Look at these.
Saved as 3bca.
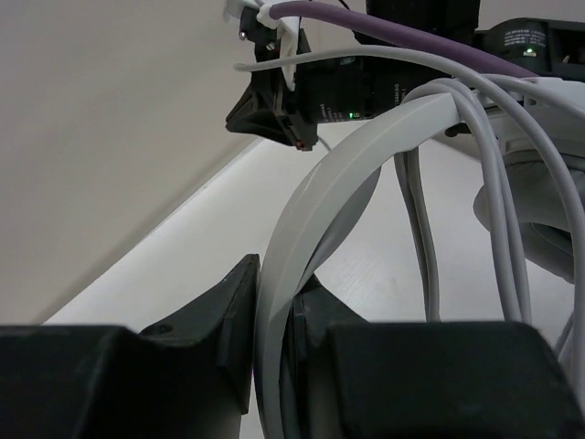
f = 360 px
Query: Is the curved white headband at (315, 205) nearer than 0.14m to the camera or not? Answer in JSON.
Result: {"result": true}
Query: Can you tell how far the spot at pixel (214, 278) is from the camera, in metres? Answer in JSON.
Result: {"result_m": 0.679}
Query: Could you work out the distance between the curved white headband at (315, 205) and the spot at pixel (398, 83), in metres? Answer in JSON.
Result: {"result_m": 0.214}
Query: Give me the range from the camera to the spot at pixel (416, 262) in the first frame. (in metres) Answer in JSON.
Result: {"result_m": 0.666}
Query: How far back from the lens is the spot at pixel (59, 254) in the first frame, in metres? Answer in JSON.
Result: {"result_m": 0.618}
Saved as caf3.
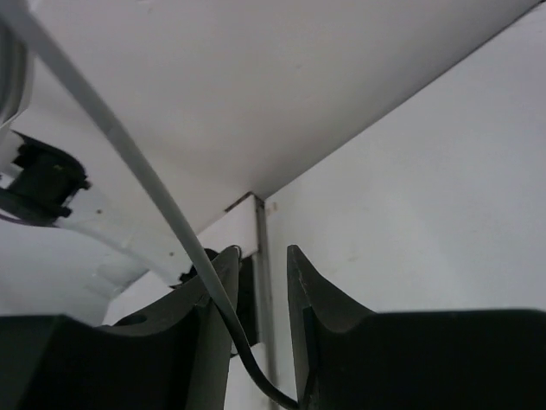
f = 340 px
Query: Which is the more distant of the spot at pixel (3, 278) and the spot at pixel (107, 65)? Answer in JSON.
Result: {"result": "spot at pixel (3, 278)"}
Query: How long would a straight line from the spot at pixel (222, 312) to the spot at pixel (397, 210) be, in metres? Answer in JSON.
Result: {"result_m": 0.460}
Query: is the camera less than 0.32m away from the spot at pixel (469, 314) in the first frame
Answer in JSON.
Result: {"result": false}
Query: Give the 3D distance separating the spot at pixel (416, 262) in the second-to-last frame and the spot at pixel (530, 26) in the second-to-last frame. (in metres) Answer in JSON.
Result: {"result_m": 0.472}
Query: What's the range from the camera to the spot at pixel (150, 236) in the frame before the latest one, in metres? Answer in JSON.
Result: {"result_m": 0.741}
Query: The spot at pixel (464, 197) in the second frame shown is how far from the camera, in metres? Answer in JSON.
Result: {"result_m": 0.449}
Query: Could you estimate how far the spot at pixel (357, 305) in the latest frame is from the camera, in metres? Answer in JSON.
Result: {"result_m": 0.081}
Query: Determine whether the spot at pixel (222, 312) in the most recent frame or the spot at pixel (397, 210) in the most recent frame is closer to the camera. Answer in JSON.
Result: {"result": "spot at pixel (222, 312) in the most recent frame"}
